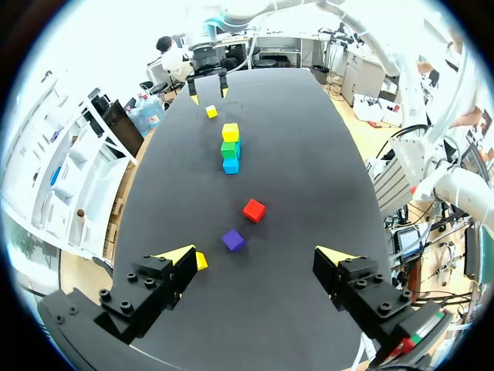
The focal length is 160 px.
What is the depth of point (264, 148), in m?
0.413
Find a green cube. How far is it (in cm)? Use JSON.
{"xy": [228, 147], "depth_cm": 34.3}
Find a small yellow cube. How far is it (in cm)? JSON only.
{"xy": [211, 111], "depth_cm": 48.9}
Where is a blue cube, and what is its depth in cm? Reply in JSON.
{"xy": [230, 164], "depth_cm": 35.9}
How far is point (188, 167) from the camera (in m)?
0.407
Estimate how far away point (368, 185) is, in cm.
33.3
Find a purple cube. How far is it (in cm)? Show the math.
Pixel: (232, 239)
Edge pixels: (226, 233), (240, 248)
Size in pixels = √((240 − 226)² + (248 − 233)²) = 21 px
True size ≈ 3.6 cm
Depth = focal length × true size / size in pixels = 160 × 3.6 / 21 = 27.4 cm
